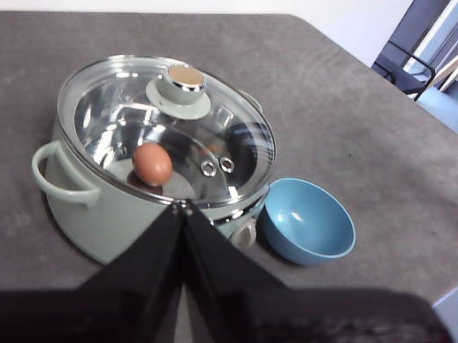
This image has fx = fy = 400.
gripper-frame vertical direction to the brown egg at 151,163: Down.
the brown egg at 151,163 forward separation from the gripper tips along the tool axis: 31.3 cm.
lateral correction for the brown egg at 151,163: Left.
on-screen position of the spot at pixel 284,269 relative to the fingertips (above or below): Below.
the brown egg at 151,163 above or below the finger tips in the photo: Above.
